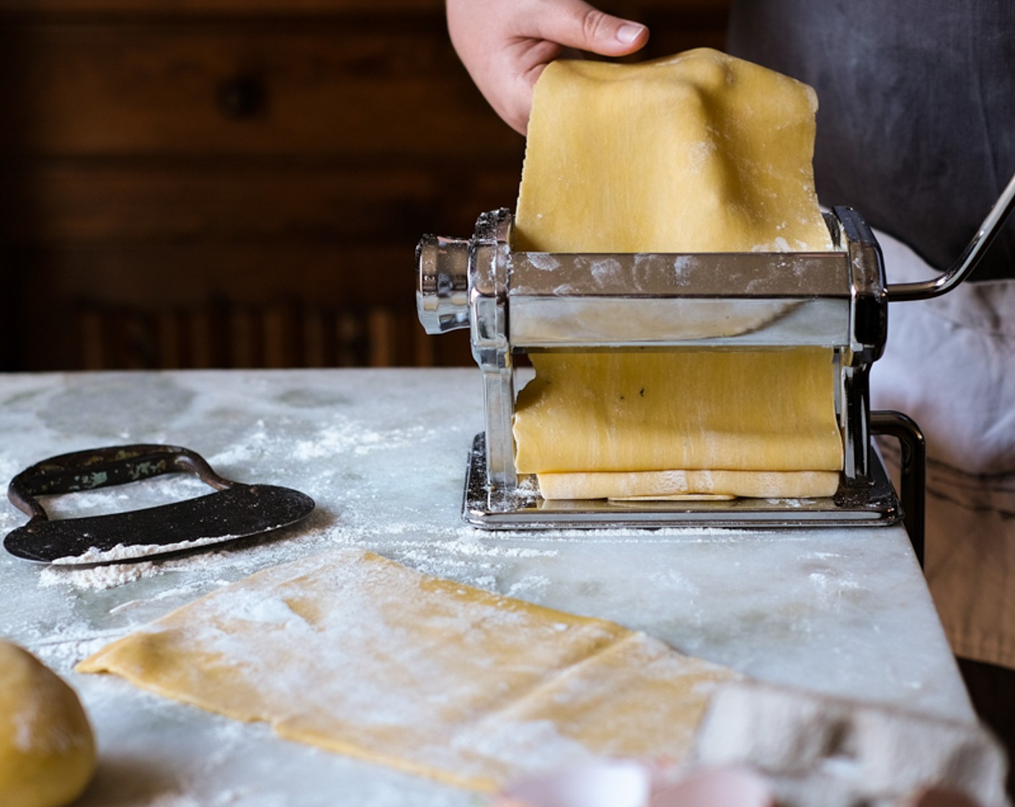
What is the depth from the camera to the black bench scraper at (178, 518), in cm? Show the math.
Opposite edges: (5, 536), (315, 504)
Physical size parallel to the image plane ≈ 17.9 cm
Size in pixels = √((315 − 5)² + (536 − 504)²) = 312 px
Focal length ≈ 1110 px
Distance = focal length × physical size / size in pixels = 1110 × 17.9 / 312 = 63.7 cm
